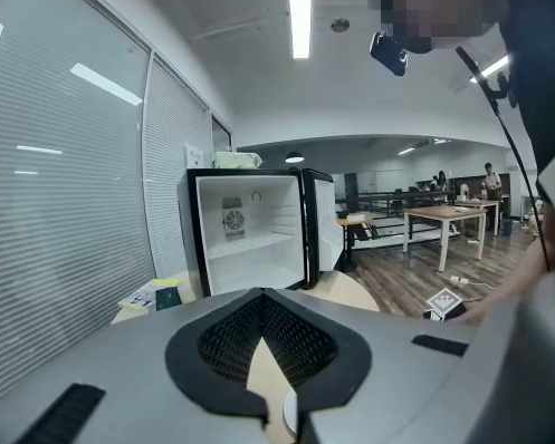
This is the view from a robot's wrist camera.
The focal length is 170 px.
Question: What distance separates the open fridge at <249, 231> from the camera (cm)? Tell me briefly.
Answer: Relative to the camera, the open fridge at <249, 231> sits at a depth of 75 centimetres.

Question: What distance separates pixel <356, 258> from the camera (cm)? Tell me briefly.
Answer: Relative to the camera, pixel <356, 258> sits at a depth of 271 centimetres.

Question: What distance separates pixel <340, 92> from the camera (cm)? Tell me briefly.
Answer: Relative to the camera, pixel <340, 92> sits at a depth of 249 centimetres.

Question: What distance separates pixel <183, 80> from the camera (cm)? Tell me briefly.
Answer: Relative to the camera, pixel <183, 80> sits at a depth of 115 centimetres.

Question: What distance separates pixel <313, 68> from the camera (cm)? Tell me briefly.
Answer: Relative to the camera, pixel <313, 68> sits at a depth of 235 centimetres.

